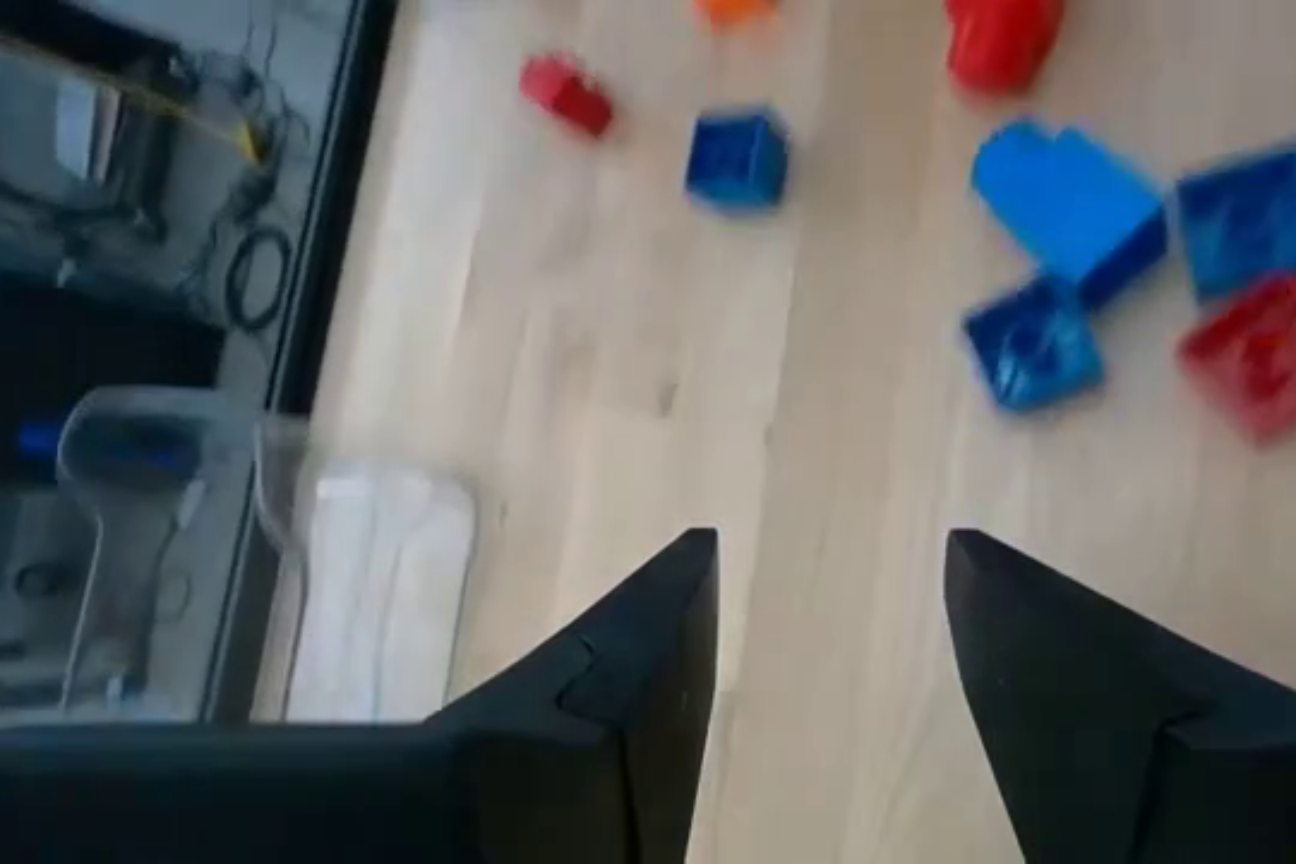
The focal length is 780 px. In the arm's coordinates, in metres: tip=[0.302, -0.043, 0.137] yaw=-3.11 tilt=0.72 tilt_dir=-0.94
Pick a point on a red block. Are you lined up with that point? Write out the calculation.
Red block: at (1273, 358)
Where the gripper would land if it went straight down: (1003, 598)
Error right in the image ≈ 0.077 m
Error up in the image ≈ 0.059 m
Image right, in the arm's axes = (cos(yaw), sin(yaw)) = (cos(-3.11), sin(-3.11)) = (-1.000, -0.032)
Image up, in the arm's axes = (-sin(yaw), cos(yaw)) = (0.032, -1.000)
Move = error right × image right + error up × image up = 0.077 × (-1.000, -0.032) + 0.059 × (0.032, -1.000) = (-0.075, -0.061) m
Goal = tip + move = (0.302, -0.043) + (-0.075, -0.061) = (0.227, -0.104) m
Distance to move = √((-0.075)² + (-0.061)²) = 0.097 m
Lined up (within 0.02 m)? 0.097 ≥ 0.02, so no
